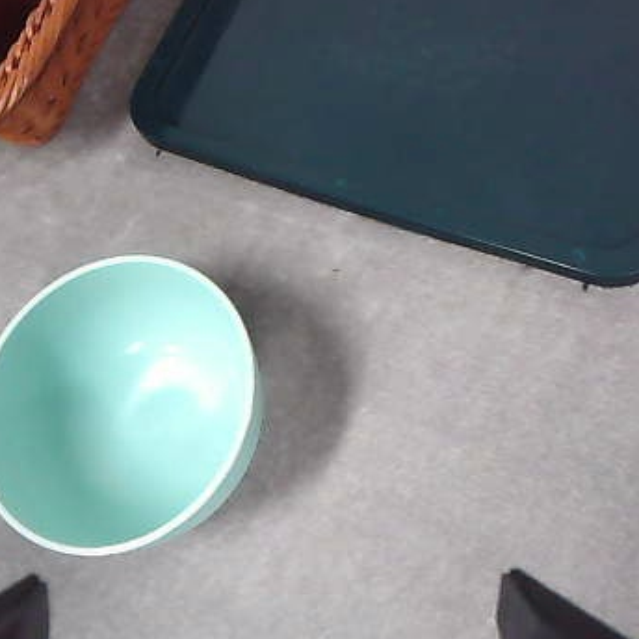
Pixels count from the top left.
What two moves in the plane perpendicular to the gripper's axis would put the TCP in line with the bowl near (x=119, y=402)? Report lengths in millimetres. left 69 millimetres; down 65 millimetres
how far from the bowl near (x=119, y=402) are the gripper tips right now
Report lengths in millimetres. 262 millimetres
